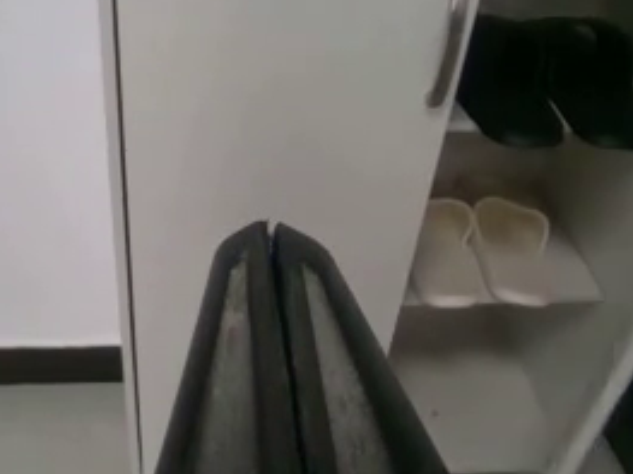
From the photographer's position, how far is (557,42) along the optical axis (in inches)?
28.62

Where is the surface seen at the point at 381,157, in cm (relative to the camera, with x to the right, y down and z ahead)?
(4.3, -5.6, 57.5)

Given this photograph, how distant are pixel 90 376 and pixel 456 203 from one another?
523 millimetres

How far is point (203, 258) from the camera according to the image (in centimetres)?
59.2

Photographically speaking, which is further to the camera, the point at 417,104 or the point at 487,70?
the point at 487,70

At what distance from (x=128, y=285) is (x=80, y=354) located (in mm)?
438

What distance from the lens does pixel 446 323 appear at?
1013mm

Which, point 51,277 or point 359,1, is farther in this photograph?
point 51,277

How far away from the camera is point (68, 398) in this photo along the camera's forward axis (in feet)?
3.270

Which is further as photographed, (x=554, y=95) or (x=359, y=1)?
(x=554, y=95)

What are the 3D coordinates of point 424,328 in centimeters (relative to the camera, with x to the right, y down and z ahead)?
(12.9, 11.4, 100.3)

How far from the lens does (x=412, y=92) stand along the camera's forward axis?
547 mm

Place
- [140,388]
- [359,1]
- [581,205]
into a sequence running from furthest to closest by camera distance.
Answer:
[581,205]
[140,388]
[359,1]

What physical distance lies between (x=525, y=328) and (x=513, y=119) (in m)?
0.379

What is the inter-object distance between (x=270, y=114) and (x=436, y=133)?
12.0 cm

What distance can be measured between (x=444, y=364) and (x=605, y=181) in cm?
29.0

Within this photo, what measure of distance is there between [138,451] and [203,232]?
26.8 cm

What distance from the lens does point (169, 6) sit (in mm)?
470

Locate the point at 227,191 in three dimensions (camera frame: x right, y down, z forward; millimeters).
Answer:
(-65, -32, 564)

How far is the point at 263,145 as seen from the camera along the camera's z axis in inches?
21.53

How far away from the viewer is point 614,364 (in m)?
0.763

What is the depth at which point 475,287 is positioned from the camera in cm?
76.5

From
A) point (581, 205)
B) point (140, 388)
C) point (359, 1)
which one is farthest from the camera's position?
point (581, 205)
